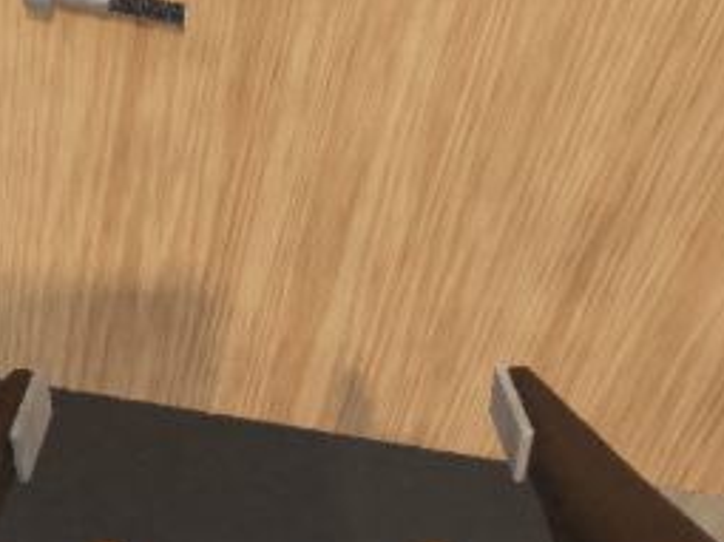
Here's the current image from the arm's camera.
distance camera the surface at <370, 231>
Reply in plain English. Answer: 0.297 m from the camera.
Guess how far the surface at <662, 373> is from the lens. Reply in plain English. Answer: Maybe 0.337 m.
How big is the depth gap between the surface at <299, 415> and the surface at <512, 126>? Reply in plain English. Answer: I'd say 0.044 m.
Let me know the depth of the surface at <15, 75>. Reply in plain English. Answer: That's 0.259 m.
